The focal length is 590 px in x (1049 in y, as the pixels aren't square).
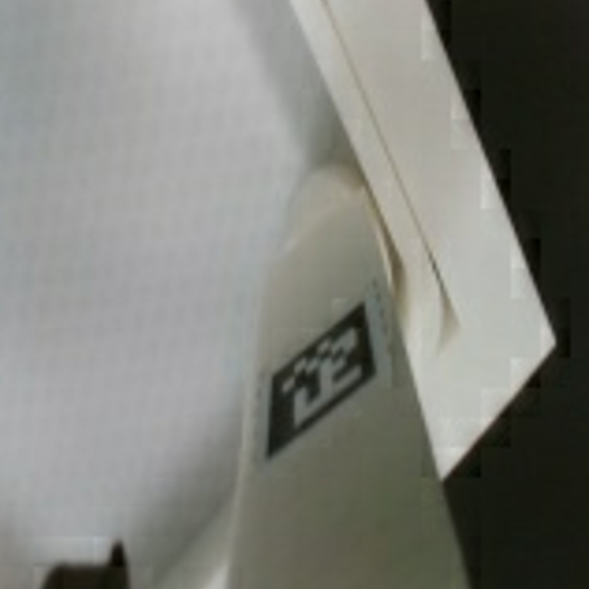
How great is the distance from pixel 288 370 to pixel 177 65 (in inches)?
3.41

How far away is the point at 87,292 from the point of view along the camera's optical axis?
0.657 feet

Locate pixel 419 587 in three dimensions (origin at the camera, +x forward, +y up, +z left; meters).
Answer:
(0.069, -0.019, -0.015)

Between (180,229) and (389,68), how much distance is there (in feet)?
0.254

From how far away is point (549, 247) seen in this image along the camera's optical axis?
0.628ft

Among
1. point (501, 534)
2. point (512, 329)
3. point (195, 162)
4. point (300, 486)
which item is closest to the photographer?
point (300, 486)

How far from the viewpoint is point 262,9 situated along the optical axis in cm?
18.0

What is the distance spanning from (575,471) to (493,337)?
0.066m

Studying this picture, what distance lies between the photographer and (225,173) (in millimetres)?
191

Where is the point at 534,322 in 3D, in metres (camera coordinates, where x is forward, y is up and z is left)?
(0.167, -0.005, -0.070)

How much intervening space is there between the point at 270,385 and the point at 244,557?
3.3 centimetres

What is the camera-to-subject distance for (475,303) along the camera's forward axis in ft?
0.546

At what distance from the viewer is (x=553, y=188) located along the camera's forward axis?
187 millimetres

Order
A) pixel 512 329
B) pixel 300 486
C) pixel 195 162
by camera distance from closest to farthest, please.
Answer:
pixel 300 486, pixel 512 329, pixel 195 162

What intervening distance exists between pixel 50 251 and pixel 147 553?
6.9cm

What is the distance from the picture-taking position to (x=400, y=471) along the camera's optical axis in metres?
0.083

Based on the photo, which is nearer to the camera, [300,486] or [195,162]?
[300,486]

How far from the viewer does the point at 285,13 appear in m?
0.180

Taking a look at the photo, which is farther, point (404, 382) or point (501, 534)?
point (501, 534)

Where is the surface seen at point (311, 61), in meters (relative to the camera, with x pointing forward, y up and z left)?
(0.182, 0.041, -0.005)

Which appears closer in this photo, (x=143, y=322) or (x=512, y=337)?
(x=512, y=337)

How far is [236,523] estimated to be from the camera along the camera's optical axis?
0.101 m

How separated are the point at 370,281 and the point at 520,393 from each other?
10.2 centimetres
